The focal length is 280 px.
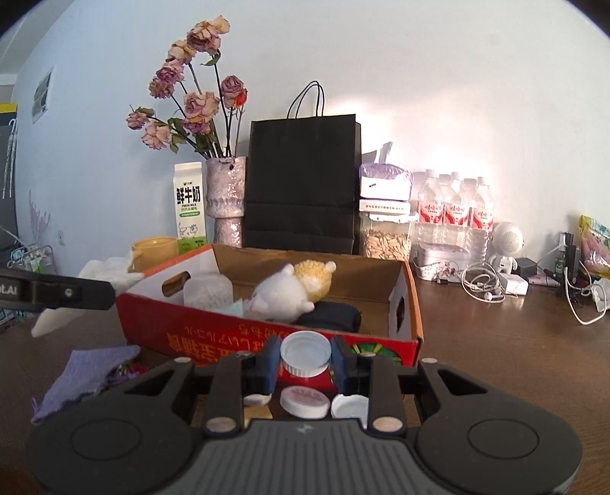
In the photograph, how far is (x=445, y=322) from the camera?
0.367m

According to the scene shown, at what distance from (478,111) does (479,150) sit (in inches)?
3.99

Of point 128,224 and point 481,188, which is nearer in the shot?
point 481,188

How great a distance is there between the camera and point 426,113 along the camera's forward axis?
21.55 inches

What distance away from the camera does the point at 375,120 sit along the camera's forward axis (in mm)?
590

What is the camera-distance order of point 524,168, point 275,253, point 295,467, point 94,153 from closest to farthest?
point 295,467 → point 275,253 → point 524,168 → point 94,153

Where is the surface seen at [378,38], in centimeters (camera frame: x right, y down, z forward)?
(18.3, -59.4, 50.8)

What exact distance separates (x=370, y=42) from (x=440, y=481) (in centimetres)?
79.8

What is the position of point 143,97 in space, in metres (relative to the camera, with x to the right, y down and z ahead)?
(-0.592, -0.650, 0.758)

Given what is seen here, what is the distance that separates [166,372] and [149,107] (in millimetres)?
1059

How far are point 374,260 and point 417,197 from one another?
29.6 centimetres

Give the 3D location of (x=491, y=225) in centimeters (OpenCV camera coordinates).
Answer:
(42.3, -11.2, 53.9)

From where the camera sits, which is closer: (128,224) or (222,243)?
(222,243)

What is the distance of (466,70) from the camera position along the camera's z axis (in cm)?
47.1

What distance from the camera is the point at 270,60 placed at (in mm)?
605

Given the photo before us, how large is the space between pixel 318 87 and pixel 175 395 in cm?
72.8

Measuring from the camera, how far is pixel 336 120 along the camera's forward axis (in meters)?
0.519

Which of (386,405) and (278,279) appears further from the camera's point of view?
(278,279)

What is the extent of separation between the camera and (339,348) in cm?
11.3

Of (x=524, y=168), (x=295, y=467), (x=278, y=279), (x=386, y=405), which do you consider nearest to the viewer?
(x=295, y=467)

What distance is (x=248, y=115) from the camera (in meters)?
0.677

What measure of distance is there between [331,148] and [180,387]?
1.839ft

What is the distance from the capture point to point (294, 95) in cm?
62.4
